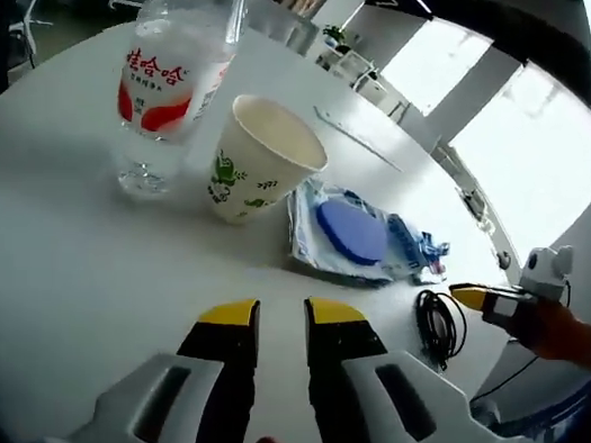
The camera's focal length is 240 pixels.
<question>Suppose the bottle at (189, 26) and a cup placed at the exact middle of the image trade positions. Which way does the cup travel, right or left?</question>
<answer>left</answer>
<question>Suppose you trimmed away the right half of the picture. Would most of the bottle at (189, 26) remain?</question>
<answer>yes</answer>
